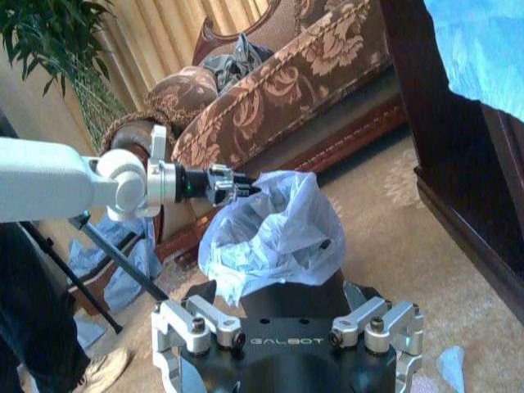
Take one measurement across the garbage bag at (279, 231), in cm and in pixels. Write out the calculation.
Actual size ≈ 28.2 cm
Edge pixels: (199, 250), (338, 218)
Size in pixels = √((338 - 199)² + (250 - 218)²) = 143 px
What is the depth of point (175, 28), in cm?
238.1
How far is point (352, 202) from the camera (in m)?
0.973
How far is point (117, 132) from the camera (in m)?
1.194
